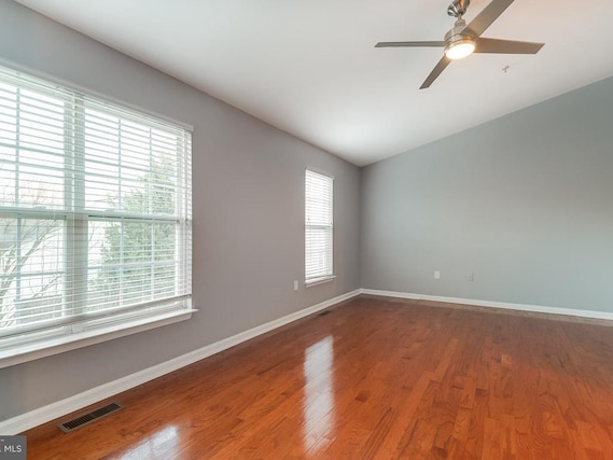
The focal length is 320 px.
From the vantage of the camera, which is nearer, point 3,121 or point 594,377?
point 3,121

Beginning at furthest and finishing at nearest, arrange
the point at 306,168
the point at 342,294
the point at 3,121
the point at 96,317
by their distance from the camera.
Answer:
1. the point at 342,294
2. the point at 306,168
3. the point at 96,317
4. the point at 3,121

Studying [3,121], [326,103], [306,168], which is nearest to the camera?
[3,121]

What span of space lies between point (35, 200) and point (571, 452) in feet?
10.6

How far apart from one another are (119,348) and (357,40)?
2864 mm

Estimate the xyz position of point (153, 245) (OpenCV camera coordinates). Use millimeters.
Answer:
(-1209, 120, 2458)

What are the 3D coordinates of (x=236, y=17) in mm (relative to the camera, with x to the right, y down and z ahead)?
(-452, -1359, 2017)

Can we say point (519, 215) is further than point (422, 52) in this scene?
Yes

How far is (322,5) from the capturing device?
204 centimetres

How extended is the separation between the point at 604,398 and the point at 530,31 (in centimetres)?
297

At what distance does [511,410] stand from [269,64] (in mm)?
3012

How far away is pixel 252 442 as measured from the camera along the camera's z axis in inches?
67.4

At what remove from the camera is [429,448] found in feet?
5.53

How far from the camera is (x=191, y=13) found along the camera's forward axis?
6.30 ft

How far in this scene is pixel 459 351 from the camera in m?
3.10

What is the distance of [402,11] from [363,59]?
1.66 ft

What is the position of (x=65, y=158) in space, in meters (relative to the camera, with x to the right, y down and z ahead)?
(-1.51, -0.44, 1.93)

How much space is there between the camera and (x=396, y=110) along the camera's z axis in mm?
3877

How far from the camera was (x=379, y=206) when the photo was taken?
587 centimetres

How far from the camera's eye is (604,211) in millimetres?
4360

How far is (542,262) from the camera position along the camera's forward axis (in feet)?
15.3

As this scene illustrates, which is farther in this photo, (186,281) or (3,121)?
(186,281)

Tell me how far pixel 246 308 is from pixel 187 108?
2027 millimetres
